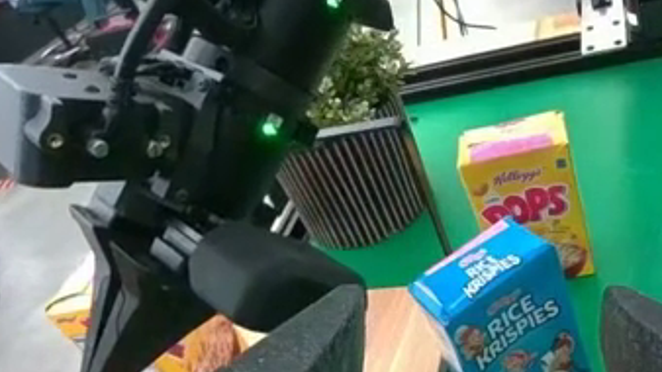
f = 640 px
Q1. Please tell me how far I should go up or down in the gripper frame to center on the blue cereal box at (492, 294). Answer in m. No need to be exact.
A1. Down by 0.10 m.

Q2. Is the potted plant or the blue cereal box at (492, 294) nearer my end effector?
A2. The blue cereal box.

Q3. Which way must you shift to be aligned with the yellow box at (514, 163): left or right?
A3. Right.

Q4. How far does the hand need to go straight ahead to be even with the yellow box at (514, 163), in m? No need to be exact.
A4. 0.30 m.

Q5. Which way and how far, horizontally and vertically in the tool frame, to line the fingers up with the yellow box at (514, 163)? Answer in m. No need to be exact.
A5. Right by 0.05 m, then down by 0.06 m.

